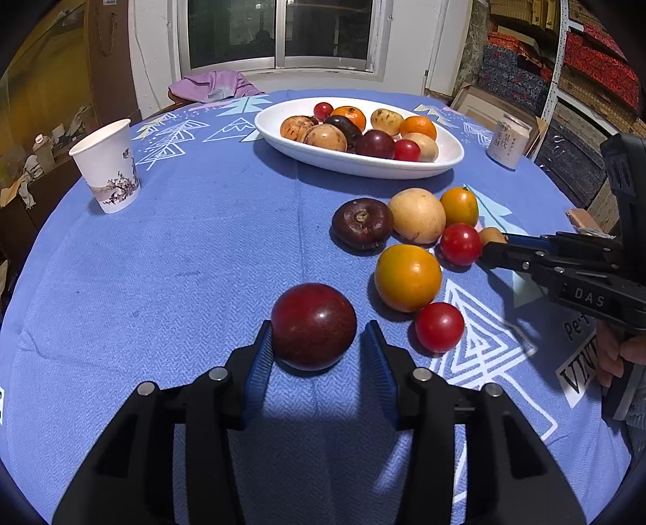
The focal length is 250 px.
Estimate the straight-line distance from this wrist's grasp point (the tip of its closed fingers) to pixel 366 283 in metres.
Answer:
0.04

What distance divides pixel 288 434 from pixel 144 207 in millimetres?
228

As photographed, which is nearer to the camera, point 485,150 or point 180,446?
point 180,446

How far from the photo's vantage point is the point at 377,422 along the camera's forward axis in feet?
0.33

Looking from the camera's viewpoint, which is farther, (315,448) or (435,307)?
(435,307)

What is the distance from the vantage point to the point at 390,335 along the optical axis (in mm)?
131

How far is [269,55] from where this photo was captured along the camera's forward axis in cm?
99.1

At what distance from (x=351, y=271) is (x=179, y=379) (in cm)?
12.0

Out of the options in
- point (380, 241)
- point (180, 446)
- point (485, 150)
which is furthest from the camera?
point (485, 150)

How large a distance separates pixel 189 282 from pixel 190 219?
2.62 inches

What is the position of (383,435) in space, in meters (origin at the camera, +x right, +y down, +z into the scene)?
(0.030, 0.080, 0.095)

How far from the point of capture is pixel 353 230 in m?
0.16

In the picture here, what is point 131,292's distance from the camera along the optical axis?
13.3 centimetres

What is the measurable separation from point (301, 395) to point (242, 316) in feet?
0.18

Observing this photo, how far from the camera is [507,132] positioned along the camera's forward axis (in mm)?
277

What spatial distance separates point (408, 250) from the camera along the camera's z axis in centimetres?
12.8

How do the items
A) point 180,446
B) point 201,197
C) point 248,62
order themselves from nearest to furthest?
point 180,446
point 201,197
point 248,62

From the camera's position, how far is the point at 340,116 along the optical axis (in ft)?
0.73

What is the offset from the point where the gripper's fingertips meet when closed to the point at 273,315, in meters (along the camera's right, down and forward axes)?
(-0.020, -0.013, -0.021)

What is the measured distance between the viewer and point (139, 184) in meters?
0.22

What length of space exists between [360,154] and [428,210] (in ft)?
0.29

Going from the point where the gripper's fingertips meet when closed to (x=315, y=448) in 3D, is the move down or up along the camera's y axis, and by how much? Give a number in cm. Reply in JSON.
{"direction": "down", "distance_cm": 4.7}

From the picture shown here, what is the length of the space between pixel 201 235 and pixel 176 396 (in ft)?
0.43

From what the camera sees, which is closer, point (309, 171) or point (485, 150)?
point (309, 171)

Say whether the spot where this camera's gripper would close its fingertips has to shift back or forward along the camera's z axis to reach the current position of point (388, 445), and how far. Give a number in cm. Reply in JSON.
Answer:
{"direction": "back", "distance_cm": 3.9}

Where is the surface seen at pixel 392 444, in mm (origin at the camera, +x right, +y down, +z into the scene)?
(34, 84, 92)

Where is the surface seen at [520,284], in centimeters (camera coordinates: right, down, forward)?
(16.9, 1.5, 15.8)
